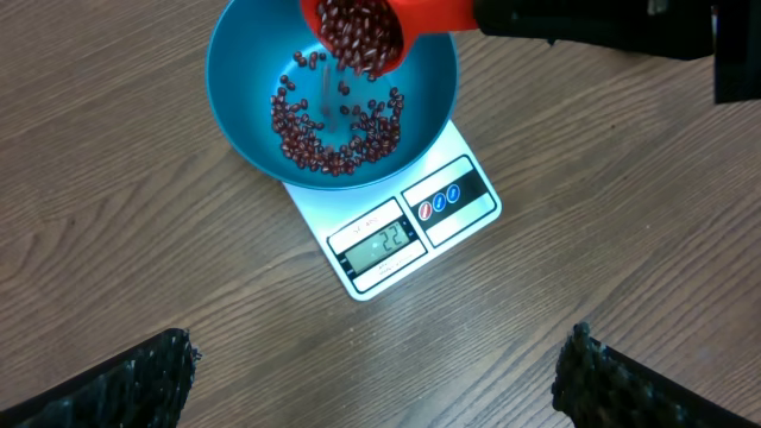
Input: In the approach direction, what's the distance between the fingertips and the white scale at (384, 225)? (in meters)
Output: 0.216
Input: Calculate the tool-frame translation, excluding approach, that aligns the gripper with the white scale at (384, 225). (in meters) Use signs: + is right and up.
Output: 0.002, -0.078
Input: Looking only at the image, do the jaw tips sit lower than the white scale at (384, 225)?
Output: yes
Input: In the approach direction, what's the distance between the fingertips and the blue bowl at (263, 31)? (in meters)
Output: 0.251
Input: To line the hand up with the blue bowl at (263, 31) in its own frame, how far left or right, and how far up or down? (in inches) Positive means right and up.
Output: -3.5, 2.7
